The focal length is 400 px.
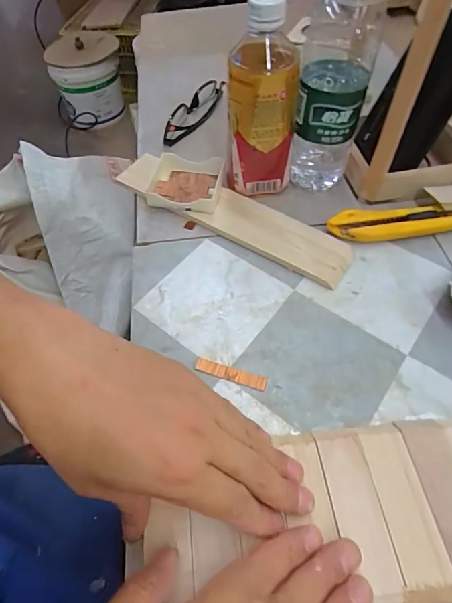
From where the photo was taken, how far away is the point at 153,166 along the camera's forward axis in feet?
1.517

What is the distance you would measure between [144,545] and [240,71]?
0.361m

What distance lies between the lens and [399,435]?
29.7 centimetres

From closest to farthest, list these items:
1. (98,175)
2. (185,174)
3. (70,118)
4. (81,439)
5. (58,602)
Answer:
(81,439), (58,602), (185,174), (98,175), (70,118)

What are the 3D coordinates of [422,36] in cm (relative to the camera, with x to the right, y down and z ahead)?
(14.8, -20.0, 29.6)

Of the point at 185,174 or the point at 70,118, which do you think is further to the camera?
the point at 70,118

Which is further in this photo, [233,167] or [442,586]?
[233,167]

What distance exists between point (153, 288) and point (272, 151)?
177 millimetres

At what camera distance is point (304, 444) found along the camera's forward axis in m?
0.295

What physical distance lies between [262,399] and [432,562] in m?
0.135

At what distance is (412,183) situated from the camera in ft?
1.349

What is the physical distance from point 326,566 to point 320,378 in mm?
123

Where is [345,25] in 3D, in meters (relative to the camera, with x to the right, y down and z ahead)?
(0.104, -0.240, 0.335)

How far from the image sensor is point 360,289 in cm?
37.5

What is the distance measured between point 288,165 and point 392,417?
25.9 cm

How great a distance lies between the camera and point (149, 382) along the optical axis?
0.739ft

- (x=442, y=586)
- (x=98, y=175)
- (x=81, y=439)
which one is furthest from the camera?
(x=98, y=175)

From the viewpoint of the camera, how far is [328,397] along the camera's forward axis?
1.060ft

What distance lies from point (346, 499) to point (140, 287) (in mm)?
234

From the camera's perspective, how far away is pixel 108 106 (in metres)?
1.577

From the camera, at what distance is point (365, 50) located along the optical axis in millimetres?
367

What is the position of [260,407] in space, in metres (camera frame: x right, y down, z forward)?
(0.025, 0.078, 0.317)
